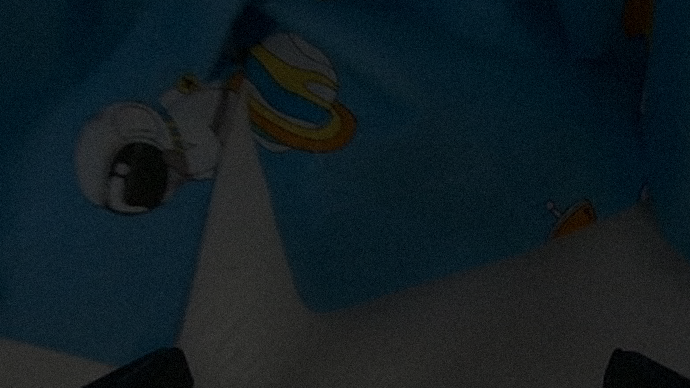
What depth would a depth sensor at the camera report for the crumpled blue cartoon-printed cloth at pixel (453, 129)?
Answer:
About 20.4cm.
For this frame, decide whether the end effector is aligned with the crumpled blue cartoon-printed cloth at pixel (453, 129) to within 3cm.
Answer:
Yes.
